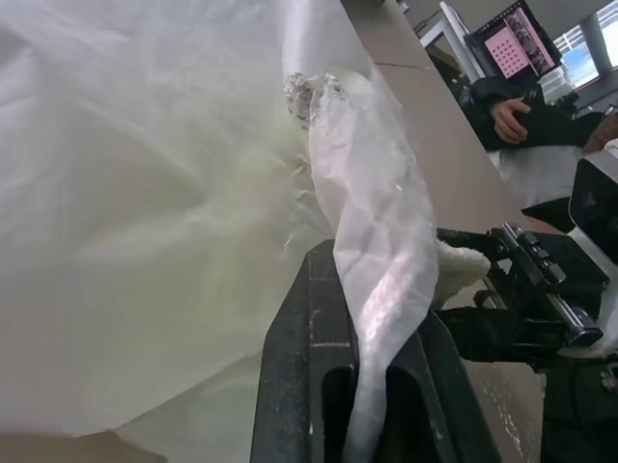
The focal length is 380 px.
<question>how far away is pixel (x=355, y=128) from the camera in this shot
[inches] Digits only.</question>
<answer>3.2</answer>
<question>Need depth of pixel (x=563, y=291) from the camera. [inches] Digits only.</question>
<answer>6.1</answer>
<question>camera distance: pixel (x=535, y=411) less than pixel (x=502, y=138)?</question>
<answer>yes</answer>
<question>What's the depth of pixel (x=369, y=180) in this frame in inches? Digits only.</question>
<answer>2.9</answer>
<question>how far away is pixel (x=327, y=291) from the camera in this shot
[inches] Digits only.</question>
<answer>2.5</answer>
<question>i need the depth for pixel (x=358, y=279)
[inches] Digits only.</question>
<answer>2.5</answer>
